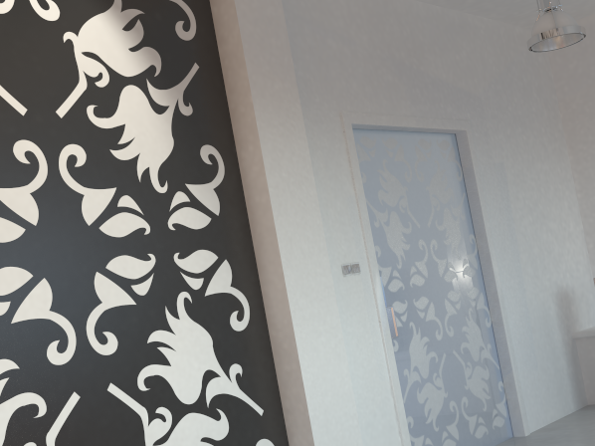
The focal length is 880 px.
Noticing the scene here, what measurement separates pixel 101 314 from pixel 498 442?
3.66 m

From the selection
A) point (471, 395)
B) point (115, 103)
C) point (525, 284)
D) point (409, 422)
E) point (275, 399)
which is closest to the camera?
point (115, 103)

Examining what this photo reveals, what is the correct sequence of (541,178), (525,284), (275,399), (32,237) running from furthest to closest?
(541,178)
(525,284)
(275,399)
(32,237)

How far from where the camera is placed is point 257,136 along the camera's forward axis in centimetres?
506

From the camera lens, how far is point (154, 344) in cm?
450

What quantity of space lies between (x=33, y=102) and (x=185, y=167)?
90cm

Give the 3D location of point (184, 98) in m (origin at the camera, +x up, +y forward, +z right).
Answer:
(0.69, 4.98, -0.62)

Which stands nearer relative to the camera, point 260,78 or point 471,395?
point 260,78

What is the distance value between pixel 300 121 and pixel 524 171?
302 centimetres

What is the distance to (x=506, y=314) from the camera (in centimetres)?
692

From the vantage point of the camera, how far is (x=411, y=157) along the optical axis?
21.6 ft

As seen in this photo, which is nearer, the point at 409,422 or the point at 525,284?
the point at 409,422

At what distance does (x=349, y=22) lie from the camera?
6208mm

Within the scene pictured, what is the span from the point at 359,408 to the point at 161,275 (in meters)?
1.66

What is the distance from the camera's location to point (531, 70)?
8.09 metres

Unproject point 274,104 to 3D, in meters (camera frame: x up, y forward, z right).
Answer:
(0.69, 5.19, -0.13)

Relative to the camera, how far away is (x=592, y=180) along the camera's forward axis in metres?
8.15

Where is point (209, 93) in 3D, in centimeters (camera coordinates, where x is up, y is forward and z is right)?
(74, 512, -50)

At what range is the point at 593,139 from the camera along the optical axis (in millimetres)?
8128

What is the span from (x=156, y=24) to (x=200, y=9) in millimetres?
365

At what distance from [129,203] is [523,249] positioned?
3.93m

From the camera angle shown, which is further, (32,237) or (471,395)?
(471,395)

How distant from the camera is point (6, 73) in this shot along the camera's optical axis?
13.9 feet
